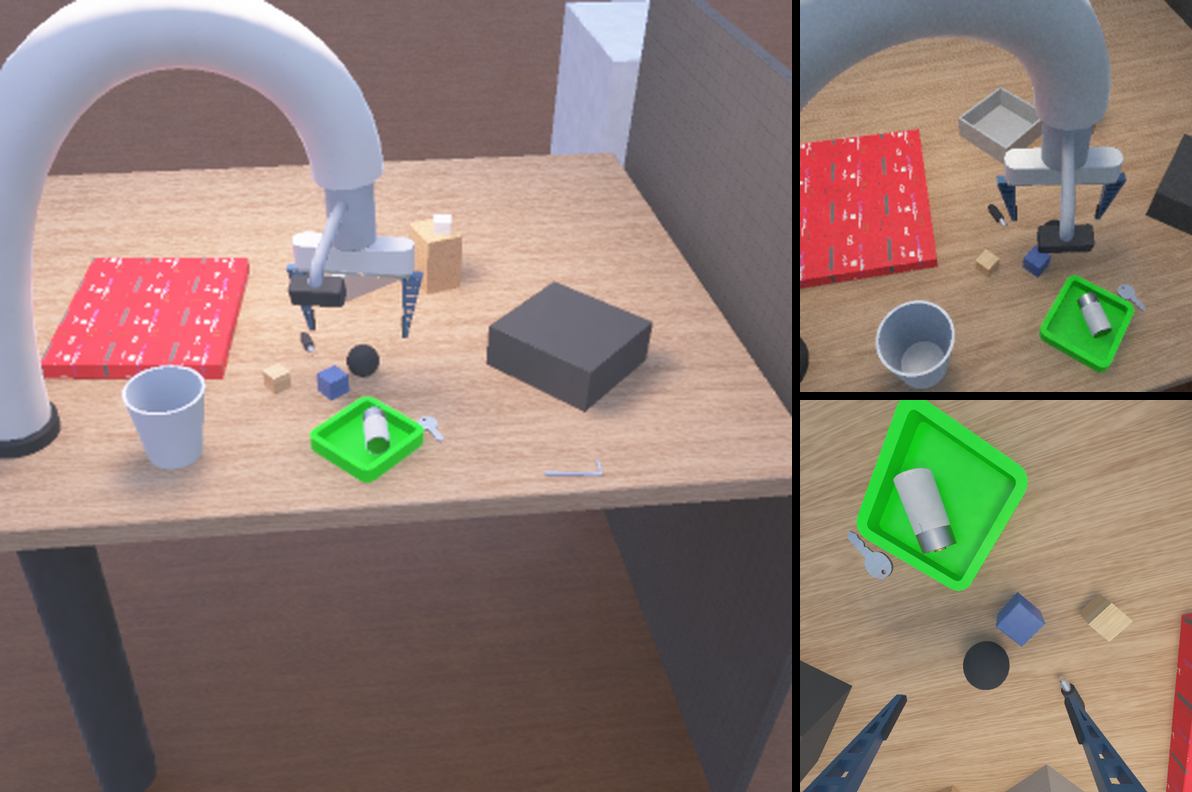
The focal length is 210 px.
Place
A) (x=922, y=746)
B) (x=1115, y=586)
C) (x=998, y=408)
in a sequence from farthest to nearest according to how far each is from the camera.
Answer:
(x=922, y=746) → (x=1115, y=586) → (x=998, y=408)

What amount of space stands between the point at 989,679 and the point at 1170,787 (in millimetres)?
257

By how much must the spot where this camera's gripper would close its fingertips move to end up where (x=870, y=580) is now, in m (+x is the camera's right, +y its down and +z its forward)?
(-0.103, -0.082, 0.045)

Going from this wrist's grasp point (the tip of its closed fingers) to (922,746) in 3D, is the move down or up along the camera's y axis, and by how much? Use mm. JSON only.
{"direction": "down", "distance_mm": 106}

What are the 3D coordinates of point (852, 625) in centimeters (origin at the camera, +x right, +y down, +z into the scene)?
(-13.6, 2.7, 19.8)

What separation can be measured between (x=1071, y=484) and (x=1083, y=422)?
3.7 centimetres

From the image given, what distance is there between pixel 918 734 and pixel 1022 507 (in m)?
0.26

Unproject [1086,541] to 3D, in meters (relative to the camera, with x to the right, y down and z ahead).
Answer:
(0.071, -0.042, 0.163)

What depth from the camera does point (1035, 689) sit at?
0.684 ft

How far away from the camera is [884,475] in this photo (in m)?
0.14

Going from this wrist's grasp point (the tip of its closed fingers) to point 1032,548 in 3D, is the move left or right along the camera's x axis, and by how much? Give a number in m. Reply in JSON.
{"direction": "right", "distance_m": 0.036}

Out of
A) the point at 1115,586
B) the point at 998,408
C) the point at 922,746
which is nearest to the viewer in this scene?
the point at 998,408

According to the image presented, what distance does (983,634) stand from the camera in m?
0.19

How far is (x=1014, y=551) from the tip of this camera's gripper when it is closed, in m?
0.11

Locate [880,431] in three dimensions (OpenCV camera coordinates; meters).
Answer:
(-0.082, -0.116, 0.148)

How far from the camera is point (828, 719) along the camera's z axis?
0.674 ft

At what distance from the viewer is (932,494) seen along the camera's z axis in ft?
0.45

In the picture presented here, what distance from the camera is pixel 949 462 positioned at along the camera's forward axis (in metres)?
0.15

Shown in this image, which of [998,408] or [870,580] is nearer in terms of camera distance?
[998,408]

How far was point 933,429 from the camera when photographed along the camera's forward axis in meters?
0.14

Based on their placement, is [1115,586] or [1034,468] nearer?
[1034,468]

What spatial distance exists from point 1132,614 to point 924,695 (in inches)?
8.44

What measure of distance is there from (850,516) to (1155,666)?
29.4cm

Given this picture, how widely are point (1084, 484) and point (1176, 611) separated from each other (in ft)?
0.43

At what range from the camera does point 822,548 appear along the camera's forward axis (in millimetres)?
176

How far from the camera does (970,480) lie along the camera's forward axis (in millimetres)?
151

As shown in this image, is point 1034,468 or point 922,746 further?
point 922,746
